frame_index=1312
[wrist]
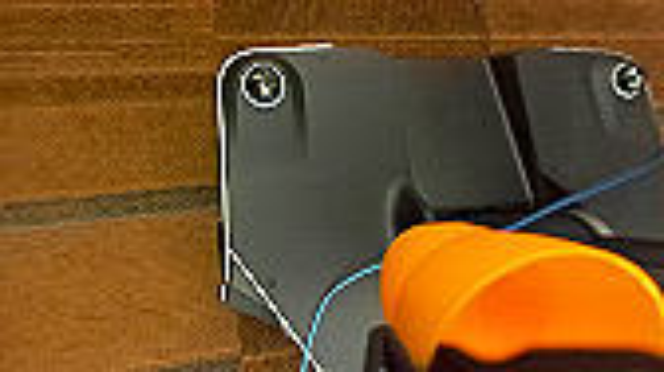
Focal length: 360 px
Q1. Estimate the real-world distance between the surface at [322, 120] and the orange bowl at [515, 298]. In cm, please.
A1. That's roughly 32.8 cm.

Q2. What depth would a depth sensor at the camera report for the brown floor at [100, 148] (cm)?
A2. The camera is 65.5 cm from the brown floor at [100, 148].

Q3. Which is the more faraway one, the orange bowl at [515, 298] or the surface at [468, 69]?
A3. It would be the surface at [468, 69].

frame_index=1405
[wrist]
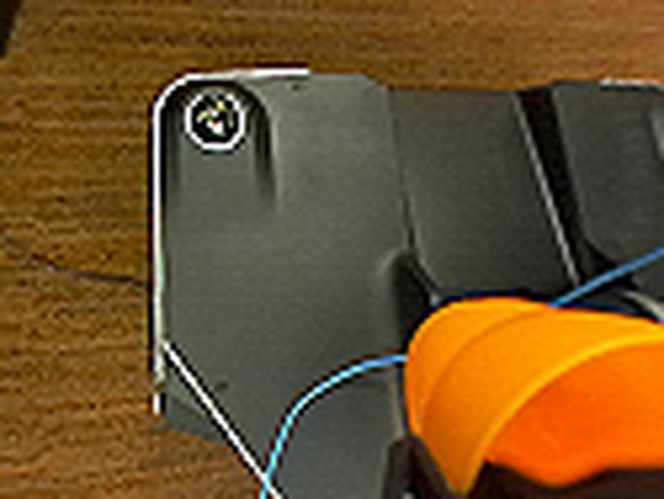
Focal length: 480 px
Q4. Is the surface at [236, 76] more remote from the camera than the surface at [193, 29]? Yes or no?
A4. No

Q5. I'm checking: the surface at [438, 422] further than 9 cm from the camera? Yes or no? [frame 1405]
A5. Yes

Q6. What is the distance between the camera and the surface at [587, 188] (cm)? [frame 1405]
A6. 51.1 cm, roughly.

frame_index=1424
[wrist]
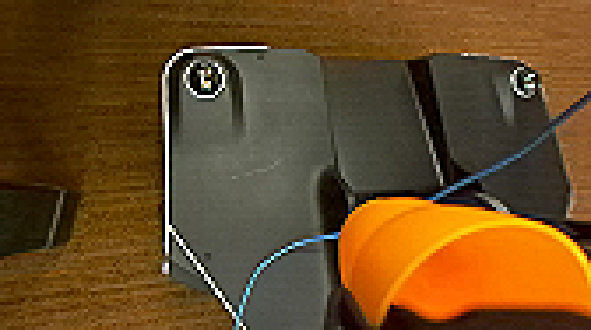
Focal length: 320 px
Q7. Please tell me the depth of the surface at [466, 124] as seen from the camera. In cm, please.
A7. Approximately 52.5 cm.

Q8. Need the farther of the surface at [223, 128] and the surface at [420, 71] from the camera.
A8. The surface at [420, 71], I'd say.

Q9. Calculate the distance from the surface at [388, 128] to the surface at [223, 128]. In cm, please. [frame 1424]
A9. 27.0 cm or so.

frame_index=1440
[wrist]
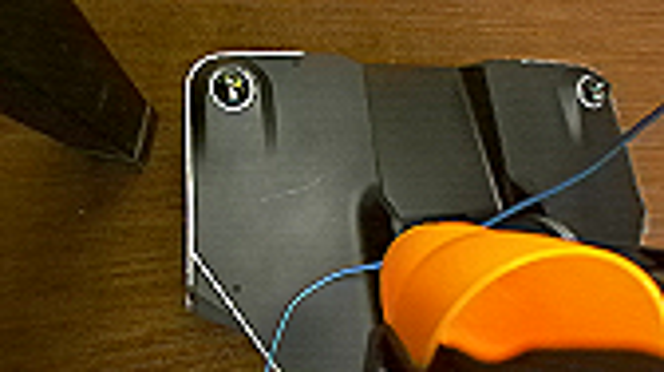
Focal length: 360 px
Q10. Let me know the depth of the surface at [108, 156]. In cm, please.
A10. I'd say 50.8 cm.

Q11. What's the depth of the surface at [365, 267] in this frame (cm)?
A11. Roughly 41.7 cm.

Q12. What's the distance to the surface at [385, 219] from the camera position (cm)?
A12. I'd estimate 44.2 cm.

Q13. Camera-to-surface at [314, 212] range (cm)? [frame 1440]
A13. Approximately 43.0 cm.

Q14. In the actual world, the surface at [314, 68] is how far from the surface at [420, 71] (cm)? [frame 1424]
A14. Roughly 20.0 cm in a straight line.

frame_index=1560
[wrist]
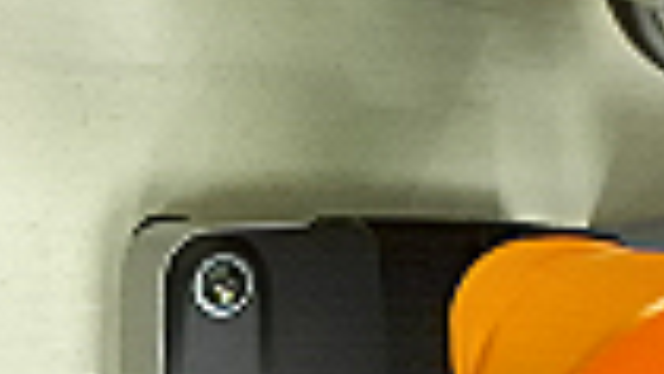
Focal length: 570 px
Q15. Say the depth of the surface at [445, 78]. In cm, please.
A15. About 103.8 cm.

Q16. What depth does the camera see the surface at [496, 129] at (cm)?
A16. Maybe 107.3 cm.

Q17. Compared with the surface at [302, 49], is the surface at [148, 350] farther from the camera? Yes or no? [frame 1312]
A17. Yes

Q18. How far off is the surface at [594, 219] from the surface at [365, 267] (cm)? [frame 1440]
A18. Somewhere around 36.3 cm.

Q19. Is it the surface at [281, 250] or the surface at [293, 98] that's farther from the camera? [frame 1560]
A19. I'd go with the surface at [293, 98].

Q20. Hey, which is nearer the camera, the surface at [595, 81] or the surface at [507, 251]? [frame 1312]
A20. The surface at [507, 251] is closer.

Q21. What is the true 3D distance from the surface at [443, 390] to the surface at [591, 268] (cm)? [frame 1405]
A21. The distance is about 42.1 cm.

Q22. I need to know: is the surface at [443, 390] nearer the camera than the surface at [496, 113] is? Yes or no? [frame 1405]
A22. Yes

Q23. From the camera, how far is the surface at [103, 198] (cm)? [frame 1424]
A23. Somewhere near 54.2 cm.

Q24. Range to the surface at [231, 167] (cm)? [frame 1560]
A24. Close to 85.6 cm.

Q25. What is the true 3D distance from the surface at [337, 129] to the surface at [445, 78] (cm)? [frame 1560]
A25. Around 24.7 cm.

